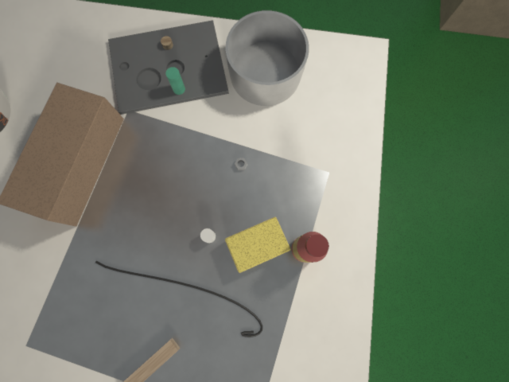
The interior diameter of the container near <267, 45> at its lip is 12.7 centimeters.
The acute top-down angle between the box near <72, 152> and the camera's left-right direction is 72 degrees.
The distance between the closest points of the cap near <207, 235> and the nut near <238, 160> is 11.3 centimeters.
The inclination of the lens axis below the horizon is 78 degrees.
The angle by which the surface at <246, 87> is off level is 89 degrees.
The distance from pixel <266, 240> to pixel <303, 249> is 7.3 centimeters.
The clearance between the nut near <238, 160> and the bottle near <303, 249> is 14.6 centimeters.
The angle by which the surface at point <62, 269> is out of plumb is 89 degrees.
